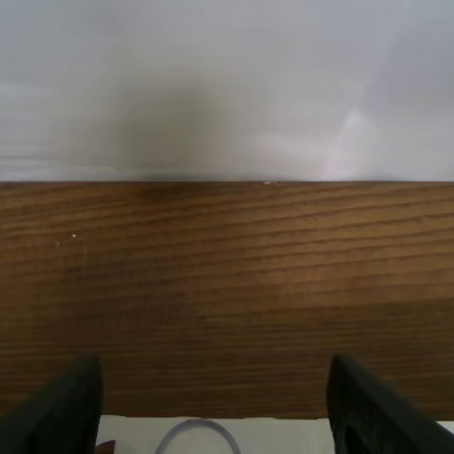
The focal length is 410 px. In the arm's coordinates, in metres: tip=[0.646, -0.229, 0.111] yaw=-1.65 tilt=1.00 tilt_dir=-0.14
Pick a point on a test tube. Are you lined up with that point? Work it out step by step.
Test tube: at (196, 424)
Going straight down, the gripper lands at: (204, 421)
Error right in the picture: about -0.004 m
Error up in the picture: about -0.001 m
Picture right, in the arm's axes = (cos(yaw), sin(yaw)) = (cos(-1.65), sin(-1.65)) = (-0.079, -0.997)
Picture up, in the arm's axes = (-sin(yaw), cos(yaw)) = (0.997, -0.079)
Move = error right * picture right + error up * picture up = -0.004 * (-0.079, -0.997) + (-0.001) * (0.997, -0.079) = (-0.001, 0.004) m
Goal = tip + move = (0.646, -0.229) + (-0.001, 0.004) = (0.645, -0.225) m
Distance to move = sqrt((-0.001)^2 + 0.004^2) = 0.004 m
Lined up (within 0.02 m)? 0.004 < 0.02, so yes
